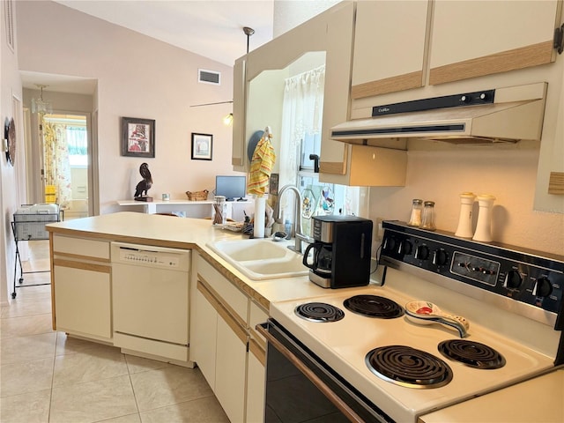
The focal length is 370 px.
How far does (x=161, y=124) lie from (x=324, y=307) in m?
5.09

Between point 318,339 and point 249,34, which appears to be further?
point 249,34

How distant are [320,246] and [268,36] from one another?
382 centimetres

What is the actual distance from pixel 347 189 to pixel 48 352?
243cm

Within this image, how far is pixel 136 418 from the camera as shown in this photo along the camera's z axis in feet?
6.71

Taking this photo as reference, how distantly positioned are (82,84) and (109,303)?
4230 millimetres

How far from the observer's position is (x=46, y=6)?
4824 millimetres

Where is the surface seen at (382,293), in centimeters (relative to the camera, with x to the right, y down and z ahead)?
(43, 36, 160)

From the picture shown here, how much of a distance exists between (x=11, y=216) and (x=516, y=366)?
4555 mm

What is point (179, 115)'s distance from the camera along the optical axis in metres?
5.86

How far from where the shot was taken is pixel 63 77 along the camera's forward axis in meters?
5.14

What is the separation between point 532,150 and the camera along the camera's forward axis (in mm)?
1145

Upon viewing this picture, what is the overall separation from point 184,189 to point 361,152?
4.85m

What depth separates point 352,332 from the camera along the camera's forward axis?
119 cm

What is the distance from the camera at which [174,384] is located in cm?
236

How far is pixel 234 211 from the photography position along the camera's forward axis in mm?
6184

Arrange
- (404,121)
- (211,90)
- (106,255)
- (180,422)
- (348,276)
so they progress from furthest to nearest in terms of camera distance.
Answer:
(211,90) > (106,255) > (180,422) > (348,276) > (404,121)

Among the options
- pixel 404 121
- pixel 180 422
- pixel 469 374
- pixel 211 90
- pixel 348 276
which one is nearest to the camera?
pixel 469 374

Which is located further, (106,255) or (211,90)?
(211,90)

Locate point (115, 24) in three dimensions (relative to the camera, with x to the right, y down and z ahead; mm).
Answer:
(-2355, -2640, 5238)

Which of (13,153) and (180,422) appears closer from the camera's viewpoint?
(180,422)

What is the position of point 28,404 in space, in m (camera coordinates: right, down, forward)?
(-1.44, 1.10, 2.12)

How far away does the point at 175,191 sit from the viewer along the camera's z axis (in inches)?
234
